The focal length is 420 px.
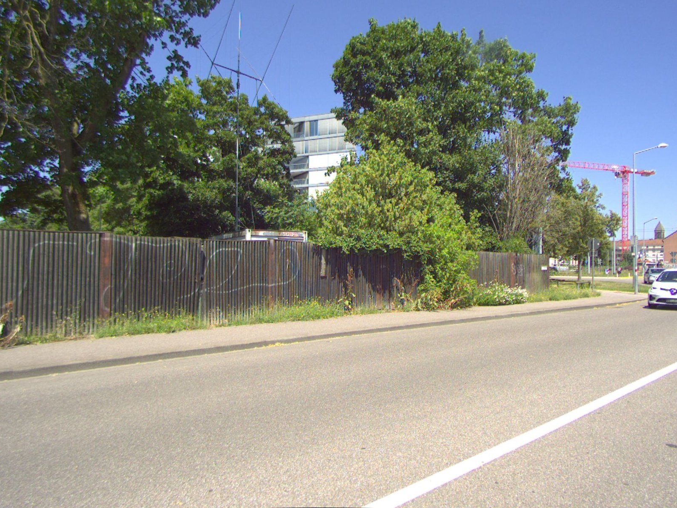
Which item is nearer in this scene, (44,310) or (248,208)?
(44,310)

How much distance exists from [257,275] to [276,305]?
3.02ft

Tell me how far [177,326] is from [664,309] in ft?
52.5

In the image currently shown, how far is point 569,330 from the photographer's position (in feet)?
32.2

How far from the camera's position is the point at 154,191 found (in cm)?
2646

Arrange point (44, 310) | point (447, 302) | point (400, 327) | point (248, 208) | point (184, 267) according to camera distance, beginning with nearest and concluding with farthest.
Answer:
point (44, 310) < point (184, 267) < point (400, 327) < point (447, 302) < point (248, 208)

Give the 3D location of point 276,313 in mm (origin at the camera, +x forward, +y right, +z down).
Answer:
(10874, -1627, 1505)

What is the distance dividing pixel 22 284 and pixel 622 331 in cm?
1262

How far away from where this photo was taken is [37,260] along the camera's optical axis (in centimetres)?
782

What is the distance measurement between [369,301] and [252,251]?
4.32m

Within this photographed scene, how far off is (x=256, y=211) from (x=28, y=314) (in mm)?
27008

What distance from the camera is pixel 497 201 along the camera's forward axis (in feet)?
72.5

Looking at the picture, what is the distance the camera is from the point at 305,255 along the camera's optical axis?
38.5ft

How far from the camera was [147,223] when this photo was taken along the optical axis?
29.9 metres

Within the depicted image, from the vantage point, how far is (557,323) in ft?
37.0

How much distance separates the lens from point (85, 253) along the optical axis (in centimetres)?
828

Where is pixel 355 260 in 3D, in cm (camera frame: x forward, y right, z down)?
(1289, 50, 19)

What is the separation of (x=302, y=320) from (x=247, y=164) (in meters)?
20.9

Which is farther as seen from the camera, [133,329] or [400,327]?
[400,327]

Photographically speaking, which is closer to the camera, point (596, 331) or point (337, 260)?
point (596, 331)

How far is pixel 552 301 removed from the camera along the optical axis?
16990 mm

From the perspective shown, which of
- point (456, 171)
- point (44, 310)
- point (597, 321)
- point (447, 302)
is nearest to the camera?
point (44, 310)

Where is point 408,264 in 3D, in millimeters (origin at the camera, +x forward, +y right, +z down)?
(14582, 2411, 364)
